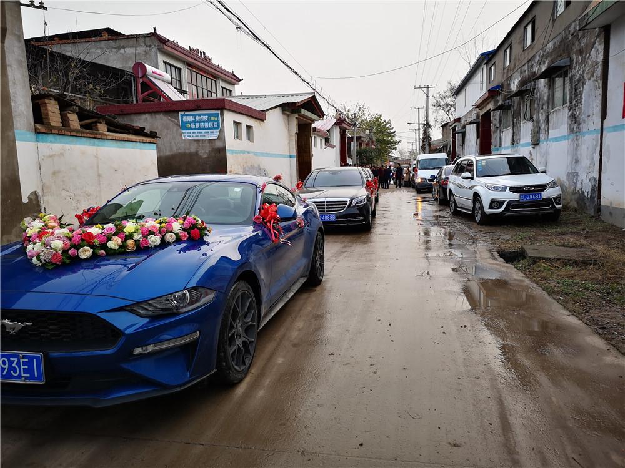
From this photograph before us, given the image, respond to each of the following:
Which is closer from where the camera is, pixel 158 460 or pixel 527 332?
pixel 158 460

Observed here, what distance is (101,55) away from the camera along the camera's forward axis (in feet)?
71.2

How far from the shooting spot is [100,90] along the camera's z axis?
56.4ft

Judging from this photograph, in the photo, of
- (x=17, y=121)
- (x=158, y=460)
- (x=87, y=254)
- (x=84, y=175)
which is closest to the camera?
(x=158, y=460)

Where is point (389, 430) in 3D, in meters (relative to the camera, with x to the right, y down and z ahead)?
(0.47, 1.20, 2.79)

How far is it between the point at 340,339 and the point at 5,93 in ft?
21.2

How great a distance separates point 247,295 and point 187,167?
13236 millimetres

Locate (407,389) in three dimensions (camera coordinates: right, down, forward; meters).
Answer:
(0.68, 1.12, 3.29)

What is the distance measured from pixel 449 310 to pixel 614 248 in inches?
178

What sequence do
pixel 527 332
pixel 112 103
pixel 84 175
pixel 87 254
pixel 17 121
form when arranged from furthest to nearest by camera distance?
pixel 112 103 → pixel 84 175 → pixel 17 121 → pixel 527 332 → pixel 87 254

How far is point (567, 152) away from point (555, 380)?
12079mm

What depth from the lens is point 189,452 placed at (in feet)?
8.61

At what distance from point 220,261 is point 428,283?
3743mm

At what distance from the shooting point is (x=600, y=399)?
3.11 metres

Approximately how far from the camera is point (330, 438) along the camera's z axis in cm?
272

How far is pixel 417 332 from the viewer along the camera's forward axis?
441 cm

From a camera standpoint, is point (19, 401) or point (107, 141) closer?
point (19, 401)

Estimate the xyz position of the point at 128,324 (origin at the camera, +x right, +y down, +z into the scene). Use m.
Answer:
(-1.04, 0.51, 2.59)

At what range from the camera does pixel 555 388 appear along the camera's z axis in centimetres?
328

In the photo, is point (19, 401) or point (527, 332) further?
point (527, 332)

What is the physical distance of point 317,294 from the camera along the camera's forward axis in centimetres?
589

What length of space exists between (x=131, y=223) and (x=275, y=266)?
4.60 feet

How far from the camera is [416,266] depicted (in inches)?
288
